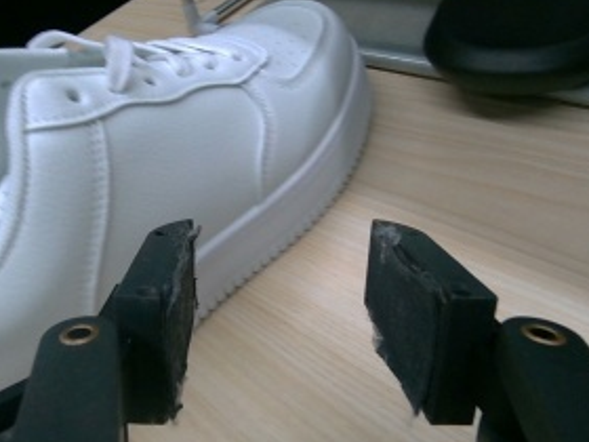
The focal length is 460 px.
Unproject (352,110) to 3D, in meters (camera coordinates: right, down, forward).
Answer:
(0.027, -0.052, 0.221)

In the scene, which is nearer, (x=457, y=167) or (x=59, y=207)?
(x=59, y=207)

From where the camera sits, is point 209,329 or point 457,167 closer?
point 209,329

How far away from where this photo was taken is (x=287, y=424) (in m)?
0.15

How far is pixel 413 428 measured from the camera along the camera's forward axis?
5.78 inches

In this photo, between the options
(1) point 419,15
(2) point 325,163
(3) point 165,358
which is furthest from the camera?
(1) point 419,15

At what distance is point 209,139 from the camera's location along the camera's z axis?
0.16 metres

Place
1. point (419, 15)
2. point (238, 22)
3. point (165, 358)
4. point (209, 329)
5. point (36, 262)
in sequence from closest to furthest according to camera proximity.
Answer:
point (165, 358) < point (36, 262) < point (209, 329) < point (238, 22) < point (419, 15)

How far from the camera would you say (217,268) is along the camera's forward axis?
17.8cm

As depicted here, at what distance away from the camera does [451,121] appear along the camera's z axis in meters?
0.24

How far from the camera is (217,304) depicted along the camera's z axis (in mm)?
191

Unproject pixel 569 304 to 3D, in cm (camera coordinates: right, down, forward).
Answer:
(9.2, 2.8, 16.6)

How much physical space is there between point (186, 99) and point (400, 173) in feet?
0.37

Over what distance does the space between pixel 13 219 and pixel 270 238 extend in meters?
0.10

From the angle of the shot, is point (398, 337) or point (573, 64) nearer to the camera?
point (398, 337)

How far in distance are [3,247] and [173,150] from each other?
6.0 cm

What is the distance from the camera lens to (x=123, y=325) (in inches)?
2.72

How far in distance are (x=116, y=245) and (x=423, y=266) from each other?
3.74 inches

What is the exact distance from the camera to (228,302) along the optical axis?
0.629 ft

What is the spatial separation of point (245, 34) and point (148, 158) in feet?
0.34

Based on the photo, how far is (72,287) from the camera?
0.421 ft

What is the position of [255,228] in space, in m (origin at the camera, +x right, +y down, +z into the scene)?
(-0.016, 0.003, 0.184)

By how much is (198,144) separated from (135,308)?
9.9 centimetres
